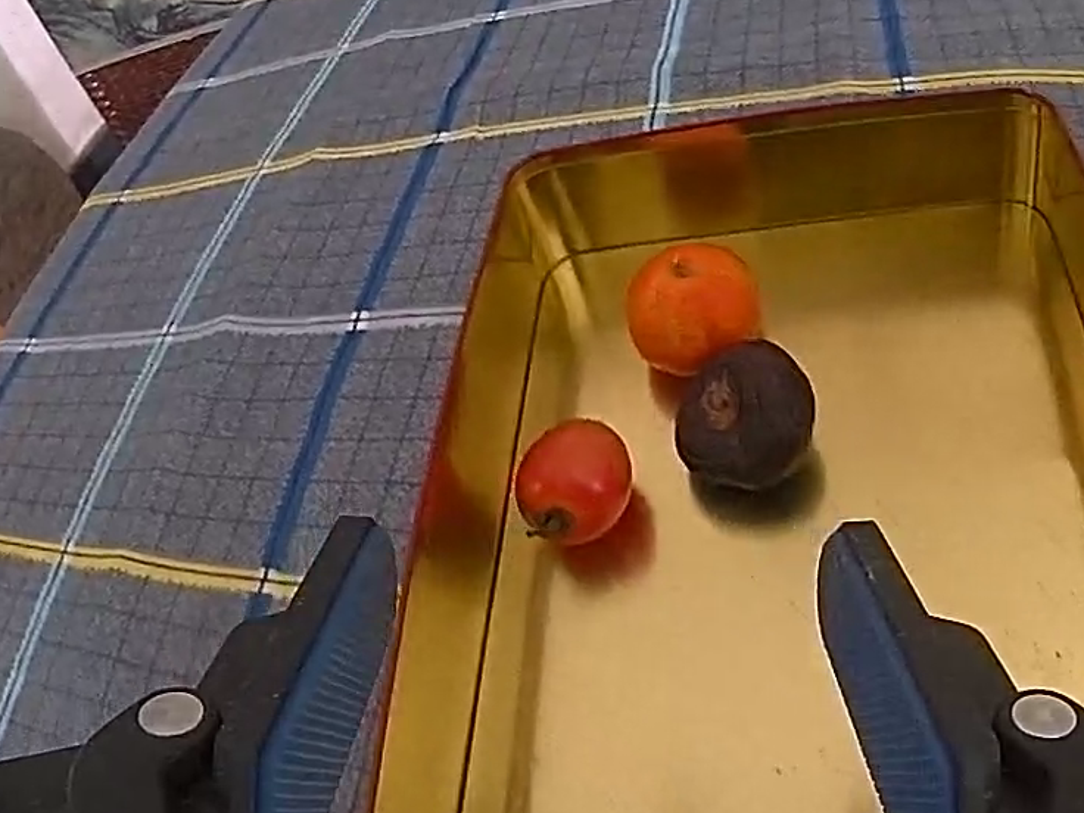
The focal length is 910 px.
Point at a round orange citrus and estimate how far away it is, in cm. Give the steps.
Position in the image: (692, 310)
Endpoints: (630, 339), (750, 270)
Size in the image = sqrt((750 - 630)^2 + (339 - 270)^2) = 138 px
Real size ≈ 4.0 cm
Distance from the camera = focal length * real size / size in the image = 910 * 4.0 / 138 = 26.4 cm
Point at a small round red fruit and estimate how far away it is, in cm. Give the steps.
Position in the image: (578, 477)
Endpoints: (518, 512), (630, 456)
Size in the image = sqrt((630 - 518)^2 + (512 - 456)^2) = 125 px
Real size ≈ 3.3 cm
Distance from the camera = focal length * real size / size in the image = 910 * 3.3 / 125 = 24.0 cm
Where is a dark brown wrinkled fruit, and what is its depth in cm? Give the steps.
Position in the image: (745, 414)
Endpoints: (705, 484), (790, 353)
Size in the image = sqrt((790 - 705)^2 + (484 - 353)^2) = 156 px
Real size ≈ 4.1 cm
Distance from the camera = focal length * real size / size in the image = 910 * 4.1 / 156 = 23.9 cm
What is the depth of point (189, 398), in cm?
32.8
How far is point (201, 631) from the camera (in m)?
0.256
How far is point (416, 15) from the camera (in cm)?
50.6
